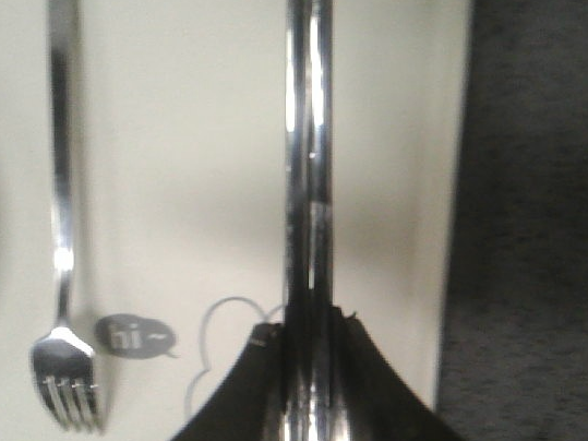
How far is the spot at pixel (19, 388) from where the picture was taken? No need to be exact. Don't use digits.
nine inches
How far is the spot at pixel (412, 146) from me, looking through this camera? No need to be exact. Don't use digits.
seven inches
Let me check the distance from the spot at pixel (412, 146) to the spot at pixel (194, 54). No need to be exact. Don't use digits.
three inches
